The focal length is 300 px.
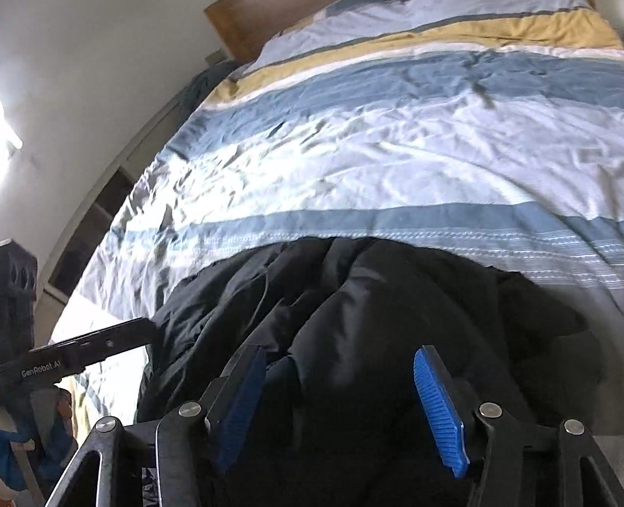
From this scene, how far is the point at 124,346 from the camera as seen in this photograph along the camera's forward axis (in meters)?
0.174

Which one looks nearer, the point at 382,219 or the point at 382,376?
the point at 382,376

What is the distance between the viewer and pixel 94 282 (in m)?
0.731

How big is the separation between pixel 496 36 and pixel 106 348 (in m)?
1.112

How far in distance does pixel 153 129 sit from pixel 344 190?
5.378 feet

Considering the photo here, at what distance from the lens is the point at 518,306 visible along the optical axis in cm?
20.1

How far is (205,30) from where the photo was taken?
1.383 m

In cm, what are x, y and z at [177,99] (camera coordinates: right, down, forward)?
(-87.5, -98.5, 163.0)

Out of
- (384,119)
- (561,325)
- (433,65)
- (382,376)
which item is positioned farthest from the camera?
(433,65)

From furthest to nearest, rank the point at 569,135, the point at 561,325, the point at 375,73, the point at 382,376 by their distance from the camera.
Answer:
the point at 375,73, the point at 569,135, the point at 561,325, the point at 382,376

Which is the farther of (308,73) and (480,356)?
(308,73)

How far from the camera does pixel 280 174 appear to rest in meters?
0.589

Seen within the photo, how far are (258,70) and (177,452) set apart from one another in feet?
4.659

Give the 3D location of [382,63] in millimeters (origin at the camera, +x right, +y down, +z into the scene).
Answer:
(189, -560, 744)

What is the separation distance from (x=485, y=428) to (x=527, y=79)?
0.717m

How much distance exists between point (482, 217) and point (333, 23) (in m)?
1.094

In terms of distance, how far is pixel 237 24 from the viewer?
1.279m

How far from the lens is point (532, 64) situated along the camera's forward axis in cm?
49.2

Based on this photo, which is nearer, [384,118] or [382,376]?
[382,376]

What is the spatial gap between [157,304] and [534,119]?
76.3cm

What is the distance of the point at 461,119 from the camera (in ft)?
1.498

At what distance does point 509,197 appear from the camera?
12.71 inches

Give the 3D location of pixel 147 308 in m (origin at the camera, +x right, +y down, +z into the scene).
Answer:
(-0.335, 0.105, 0.542)
